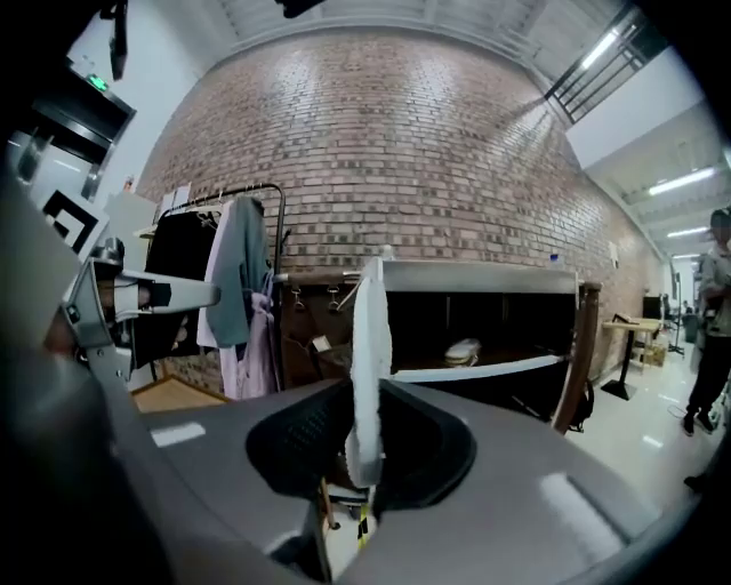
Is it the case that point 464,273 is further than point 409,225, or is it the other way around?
point 409,225

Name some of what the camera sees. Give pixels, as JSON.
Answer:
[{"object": "slipper", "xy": [368, 365]}]

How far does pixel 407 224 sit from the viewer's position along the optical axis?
0.889m

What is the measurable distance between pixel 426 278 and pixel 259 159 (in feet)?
4.328

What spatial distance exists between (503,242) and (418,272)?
90.3cm

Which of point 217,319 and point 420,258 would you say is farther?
point 420,258

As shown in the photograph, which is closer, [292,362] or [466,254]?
[292,362]

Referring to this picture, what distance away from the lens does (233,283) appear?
43.9 centimetres

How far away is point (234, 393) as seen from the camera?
532mm

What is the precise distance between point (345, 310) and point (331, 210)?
67.1cm

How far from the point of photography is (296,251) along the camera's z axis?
88.6 centimetres

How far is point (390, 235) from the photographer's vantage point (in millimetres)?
888

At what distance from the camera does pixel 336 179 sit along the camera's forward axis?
889mm

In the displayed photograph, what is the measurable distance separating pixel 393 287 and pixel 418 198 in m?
0.745

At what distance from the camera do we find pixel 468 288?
40.3cm

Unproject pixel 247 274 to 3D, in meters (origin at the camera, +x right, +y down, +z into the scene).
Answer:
(-0.468, -0.067, 0.593)

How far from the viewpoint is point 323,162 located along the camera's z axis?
35.03 inches

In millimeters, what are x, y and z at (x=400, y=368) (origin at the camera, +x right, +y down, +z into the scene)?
(98, 227, 483)
